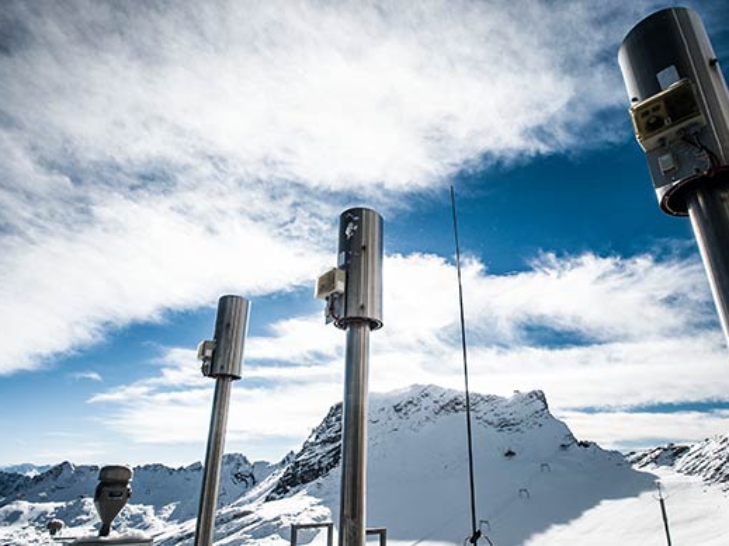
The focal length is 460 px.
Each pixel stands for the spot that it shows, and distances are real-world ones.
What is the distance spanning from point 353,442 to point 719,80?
386cm

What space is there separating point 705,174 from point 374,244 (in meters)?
3.17

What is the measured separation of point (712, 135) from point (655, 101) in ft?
1.13

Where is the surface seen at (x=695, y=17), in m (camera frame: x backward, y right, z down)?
(-2.72, 2.05, -1.58)

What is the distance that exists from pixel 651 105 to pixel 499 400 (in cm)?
6877

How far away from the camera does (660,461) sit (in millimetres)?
75764

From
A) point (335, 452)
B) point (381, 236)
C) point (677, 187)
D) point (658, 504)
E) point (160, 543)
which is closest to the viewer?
point (677, 187)

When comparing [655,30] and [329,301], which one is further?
[329,301]

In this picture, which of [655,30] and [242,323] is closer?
[655,30]

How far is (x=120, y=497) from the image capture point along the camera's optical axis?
3.93m

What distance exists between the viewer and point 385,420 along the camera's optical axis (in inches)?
2555

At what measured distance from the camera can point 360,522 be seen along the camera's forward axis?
4.05 metres

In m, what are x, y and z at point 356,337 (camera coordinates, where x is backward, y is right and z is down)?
(-4.61, -0.08, 0.66)

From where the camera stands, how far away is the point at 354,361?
4.52m

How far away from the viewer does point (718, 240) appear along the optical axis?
7.40ft

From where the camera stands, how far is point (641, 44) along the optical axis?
2724 millimetres

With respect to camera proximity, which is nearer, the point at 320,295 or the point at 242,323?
the point at 320,295

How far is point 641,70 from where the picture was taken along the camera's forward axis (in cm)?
269

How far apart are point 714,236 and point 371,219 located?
130 inches

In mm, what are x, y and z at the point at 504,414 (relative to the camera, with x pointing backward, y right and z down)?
(-60288, 18906, 19114)

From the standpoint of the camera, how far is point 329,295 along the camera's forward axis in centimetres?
472

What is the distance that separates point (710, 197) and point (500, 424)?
202 feet

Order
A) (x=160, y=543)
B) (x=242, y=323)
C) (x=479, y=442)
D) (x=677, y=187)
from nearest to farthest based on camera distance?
(x=677, y=187)
(x=242, y=323)
(x=479, y=442)
(x=160, y=543)
